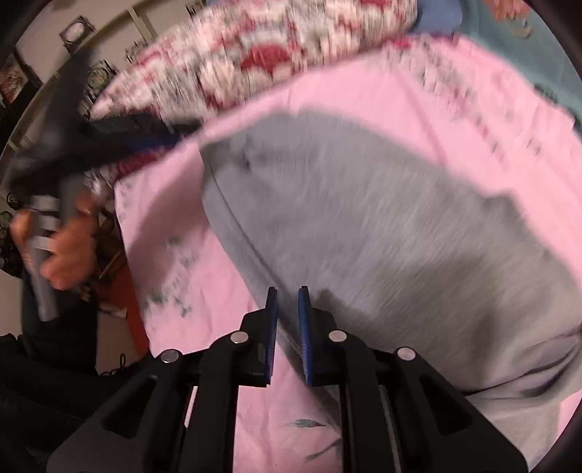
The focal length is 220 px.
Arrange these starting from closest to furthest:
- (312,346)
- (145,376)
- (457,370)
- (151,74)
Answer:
(145,376)
(312,346)
(457,370)
(151,74)

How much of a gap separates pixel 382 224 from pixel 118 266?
5.155 feet

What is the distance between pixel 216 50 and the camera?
0.813 ft

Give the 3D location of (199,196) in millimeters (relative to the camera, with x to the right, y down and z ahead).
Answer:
(-104, -47, 244)

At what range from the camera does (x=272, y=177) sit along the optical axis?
0.199m

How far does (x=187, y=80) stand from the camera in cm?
25.0

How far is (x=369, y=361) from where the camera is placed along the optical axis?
6.4 centimetres

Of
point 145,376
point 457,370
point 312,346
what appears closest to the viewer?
point 145,376

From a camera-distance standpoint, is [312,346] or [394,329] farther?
[394,329]

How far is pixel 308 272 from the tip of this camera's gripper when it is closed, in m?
0.040

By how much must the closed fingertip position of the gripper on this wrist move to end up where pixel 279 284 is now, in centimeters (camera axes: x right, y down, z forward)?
(-0.8, -0.2, 3.5)

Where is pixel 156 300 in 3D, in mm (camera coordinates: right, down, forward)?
(-130, 62, 188)

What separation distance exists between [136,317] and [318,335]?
4.438 feet

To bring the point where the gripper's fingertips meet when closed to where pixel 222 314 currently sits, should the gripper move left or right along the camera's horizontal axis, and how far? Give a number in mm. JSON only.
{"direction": "left", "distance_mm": 56}

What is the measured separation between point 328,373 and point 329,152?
7.27 inches

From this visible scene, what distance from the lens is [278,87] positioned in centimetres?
30.9

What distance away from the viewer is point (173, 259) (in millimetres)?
205

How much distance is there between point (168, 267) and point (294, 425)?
0.594 feet

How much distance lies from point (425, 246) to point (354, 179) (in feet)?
0.270

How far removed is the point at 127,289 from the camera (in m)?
1.115

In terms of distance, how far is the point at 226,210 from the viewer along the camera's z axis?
7.61 inches

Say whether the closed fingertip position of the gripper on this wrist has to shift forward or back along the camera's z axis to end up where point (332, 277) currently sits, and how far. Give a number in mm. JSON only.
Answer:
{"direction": "forward", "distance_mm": 32}

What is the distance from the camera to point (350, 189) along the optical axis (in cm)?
18.3

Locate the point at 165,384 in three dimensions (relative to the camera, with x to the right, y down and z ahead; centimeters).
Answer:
(-3.9, 4.6, 5.1)

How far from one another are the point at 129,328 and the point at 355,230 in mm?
1395

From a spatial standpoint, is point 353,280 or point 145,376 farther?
point 353,280
